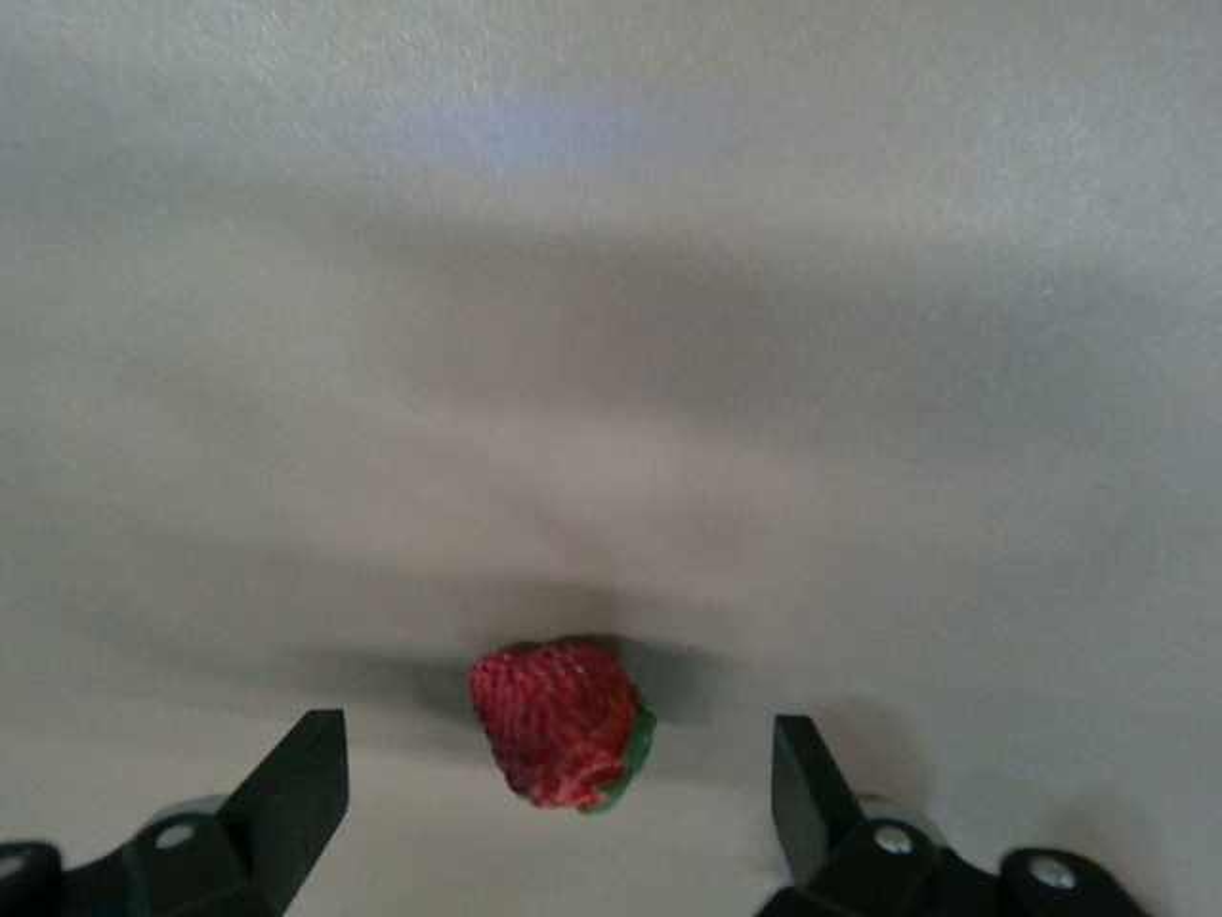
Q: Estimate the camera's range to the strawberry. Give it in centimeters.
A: Roughly 14.1 centimetres
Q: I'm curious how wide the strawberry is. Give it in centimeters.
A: Roughly 3.1 centimetres
